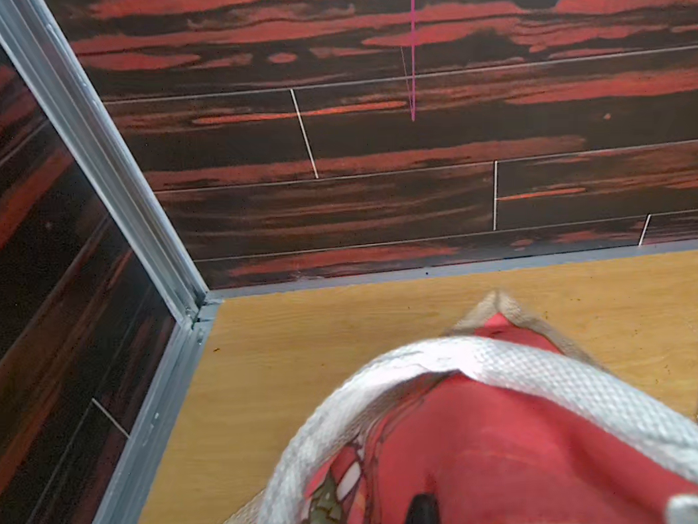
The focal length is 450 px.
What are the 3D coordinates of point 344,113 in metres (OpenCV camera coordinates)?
(-0.001, -0.155, 0.510)

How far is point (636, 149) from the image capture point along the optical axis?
494 mm

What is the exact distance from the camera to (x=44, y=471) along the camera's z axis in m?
0.495

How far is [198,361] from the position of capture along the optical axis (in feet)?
2.001

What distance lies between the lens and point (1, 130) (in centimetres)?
47.8

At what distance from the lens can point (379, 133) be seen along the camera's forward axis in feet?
1.707

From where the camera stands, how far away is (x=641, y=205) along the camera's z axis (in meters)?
0.544

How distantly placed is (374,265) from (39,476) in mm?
412

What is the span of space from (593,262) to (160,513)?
577 millimetres

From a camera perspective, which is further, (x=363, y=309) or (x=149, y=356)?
(x=149, y=356)

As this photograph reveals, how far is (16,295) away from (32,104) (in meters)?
0.178

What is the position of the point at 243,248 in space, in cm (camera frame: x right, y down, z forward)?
(-13.6, -1.7, 65.6)

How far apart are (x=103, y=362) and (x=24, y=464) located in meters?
0.122

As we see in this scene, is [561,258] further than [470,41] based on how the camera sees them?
Yes

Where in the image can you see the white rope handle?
(472, 370)

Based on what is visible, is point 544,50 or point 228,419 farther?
point 228,419

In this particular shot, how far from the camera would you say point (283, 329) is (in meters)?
0.616

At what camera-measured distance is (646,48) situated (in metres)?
0.423
